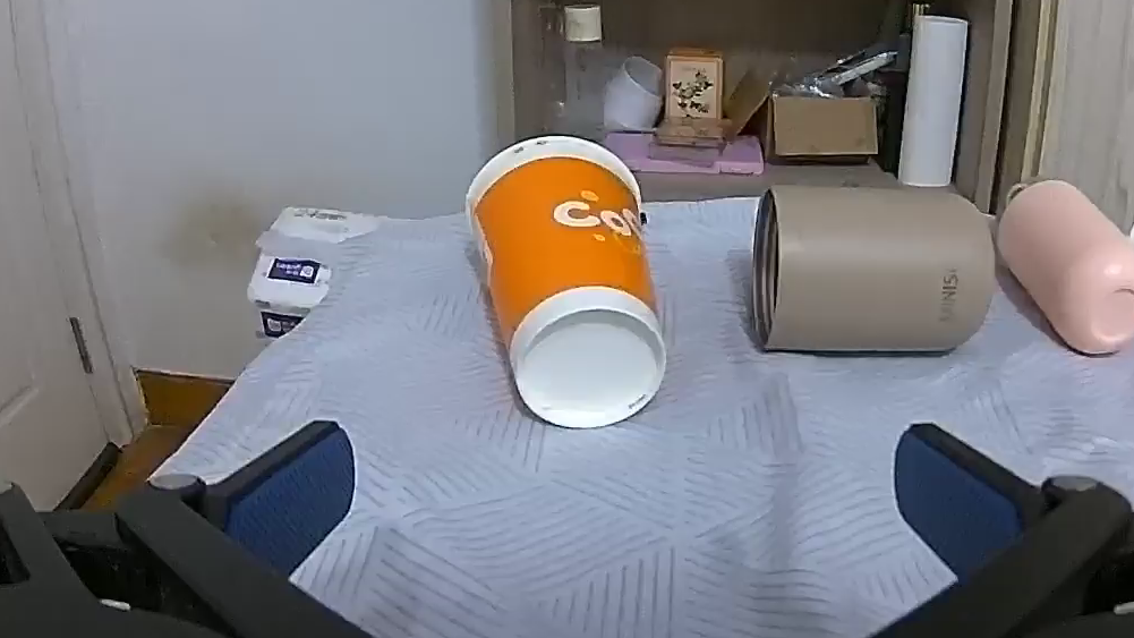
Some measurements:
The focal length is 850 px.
How wide is the orange paper cup from the gripper's point of view?
A. 0.032 m B. 0.068 m
B. 0.068 m
Which one is closer to the lens, the bench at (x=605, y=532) or the beige tumbler, in this image?
A. the bench B. the beige tumbler
A. the bench
